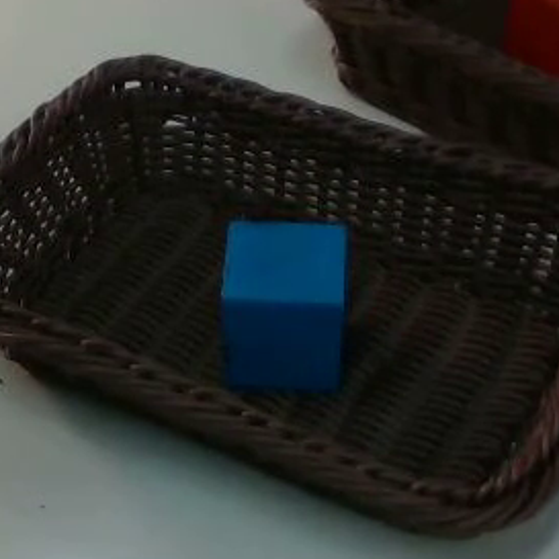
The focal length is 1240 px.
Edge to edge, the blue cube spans 4.8 cm.
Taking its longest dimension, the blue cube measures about 6.9 cm.
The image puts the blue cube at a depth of 49.0 cm.
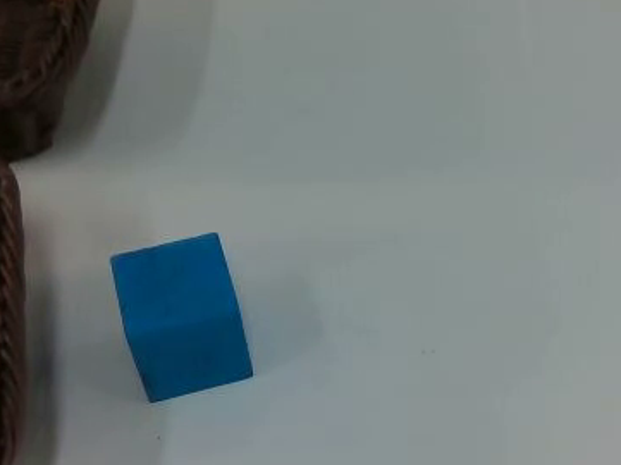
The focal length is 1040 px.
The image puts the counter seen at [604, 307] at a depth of 50.1 cm.
